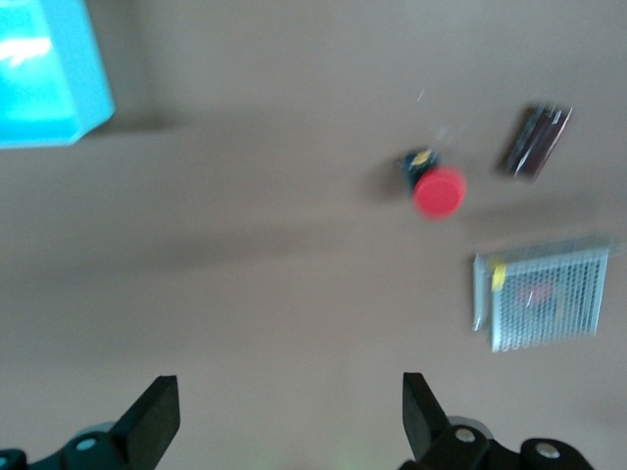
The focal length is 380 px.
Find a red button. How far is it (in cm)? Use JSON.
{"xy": [441, 188], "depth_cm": 29.0}
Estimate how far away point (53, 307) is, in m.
0.42
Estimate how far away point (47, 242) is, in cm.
38.6
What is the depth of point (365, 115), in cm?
33.7
